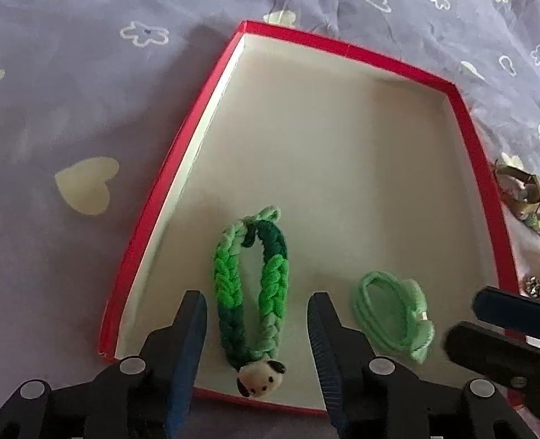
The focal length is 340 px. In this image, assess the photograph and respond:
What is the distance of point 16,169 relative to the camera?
0.160 meters

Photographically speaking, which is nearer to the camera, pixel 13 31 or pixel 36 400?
pixel 36 400

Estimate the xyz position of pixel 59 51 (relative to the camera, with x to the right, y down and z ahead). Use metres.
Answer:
(-0.165, -0.133, 0.212)

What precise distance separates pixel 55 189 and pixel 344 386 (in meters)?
0.170

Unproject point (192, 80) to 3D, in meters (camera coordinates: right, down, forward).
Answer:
(-0.056, -0.101, 0.232)

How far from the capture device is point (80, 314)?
134 millimetres

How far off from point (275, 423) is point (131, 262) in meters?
0.093

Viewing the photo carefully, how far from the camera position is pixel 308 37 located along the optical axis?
27.8 centimetres

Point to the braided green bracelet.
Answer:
(253, 288)

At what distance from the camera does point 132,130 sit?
19.6cm

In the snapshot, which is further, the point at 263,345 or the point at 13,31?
the point at 13,31

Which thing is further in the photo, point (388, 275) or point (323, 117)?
point (323, 117)

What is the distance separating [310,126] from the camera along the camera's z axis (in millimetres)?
243

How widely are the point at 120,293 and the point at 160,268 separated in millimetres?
32

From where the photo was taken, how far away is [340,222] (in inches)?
7.93

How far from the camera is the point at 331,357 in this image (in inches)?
3.46

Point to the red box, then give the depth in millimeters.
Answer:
(488, 193), 214 millimeters

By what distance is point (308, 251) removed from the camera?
186 mm

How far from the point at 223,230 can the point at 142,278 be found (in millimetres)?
51
